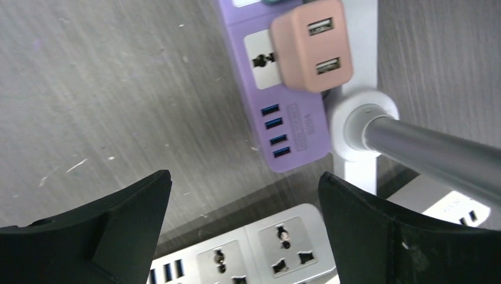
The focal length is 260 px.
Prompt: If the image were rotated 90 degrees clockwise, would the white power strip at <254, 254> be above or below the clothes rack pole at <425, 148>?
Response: above

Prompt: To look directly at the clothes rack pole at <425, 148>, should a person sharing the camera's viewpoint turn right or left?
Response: right

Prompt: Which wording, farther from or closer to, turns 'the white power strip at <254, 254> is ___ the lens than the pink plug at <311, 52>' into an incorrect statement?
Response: closer to

